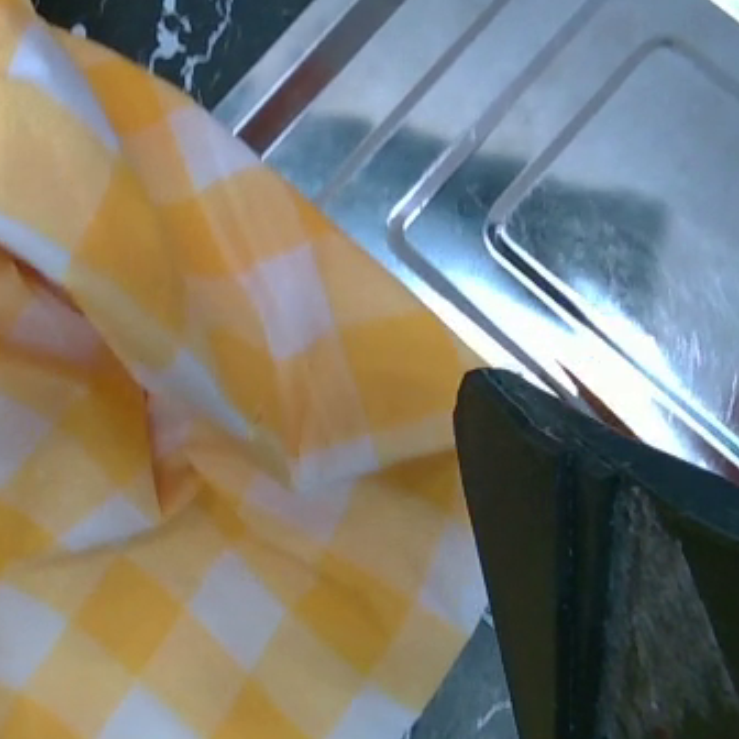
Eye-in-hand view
[request] Can you tell me the distance from the gripper's fingers to the rectangular steel tray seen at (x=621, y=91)?
[A] 18.9 cm
[B] 80.9 cm
[C] 167.5 cm
[D] 39.1 cm
[reply] A
